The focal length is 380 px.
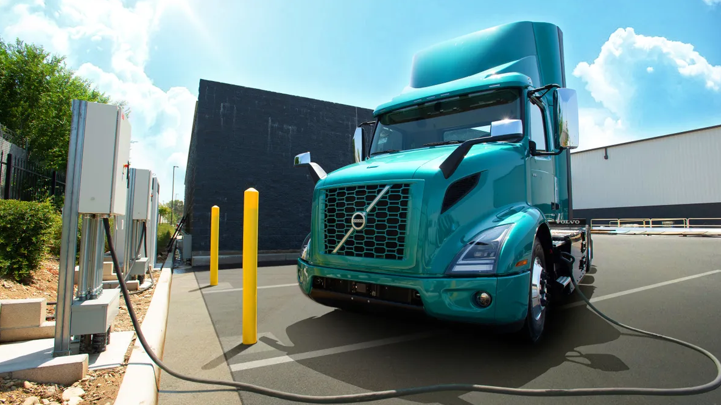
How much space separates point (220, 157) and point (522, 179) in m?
9.50

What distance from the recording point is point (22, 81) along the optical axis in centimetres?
2434

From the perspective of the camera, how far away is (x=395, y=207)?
318 centimetres

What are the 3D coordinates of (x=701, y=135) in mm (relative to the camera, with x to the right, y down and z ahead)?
(29304, -5732, 32418)

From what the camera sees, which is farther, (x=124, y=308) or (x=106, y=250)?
(x=106, y=250)

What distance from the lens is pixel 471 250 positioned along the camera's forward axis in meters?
2.97

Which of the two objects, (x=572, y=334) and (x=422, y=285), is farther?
(x=572, y=334)

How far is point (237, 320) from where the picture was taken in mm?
4498

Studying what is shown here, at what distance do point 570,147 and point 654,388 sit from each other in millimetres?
2617

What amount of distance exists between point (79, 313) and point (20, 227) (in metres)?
3.41

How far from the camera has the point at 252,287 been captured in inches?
145

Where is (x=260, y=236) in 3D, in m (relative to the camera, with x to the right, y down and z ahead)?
(-3.08, 1.04, 11.73)

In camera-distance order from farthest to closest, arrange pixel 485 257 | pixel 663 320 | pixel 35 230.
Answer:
pixel 35 230
pixel 663 320
pixel 485 257

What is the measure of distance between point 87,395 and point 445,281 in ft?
8.23

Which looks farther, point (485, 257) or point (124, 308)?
point (124, 308)

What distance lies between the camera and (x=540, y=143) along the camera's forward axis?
14.3 ft

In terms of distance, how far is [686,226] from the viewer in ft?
94.4

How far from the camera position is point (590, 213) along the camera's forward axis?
3951cm

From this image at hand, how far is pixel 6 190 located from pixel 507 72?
11.5 metres

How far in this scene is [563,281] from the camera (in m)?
4.11

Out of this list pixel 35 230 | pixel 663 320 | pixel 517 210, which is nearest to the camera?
pixel 517 210

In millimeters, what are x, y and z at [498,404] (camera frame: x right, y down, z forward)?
(883, 1296, 2418)

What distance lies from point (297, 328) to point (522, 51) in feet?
14.8
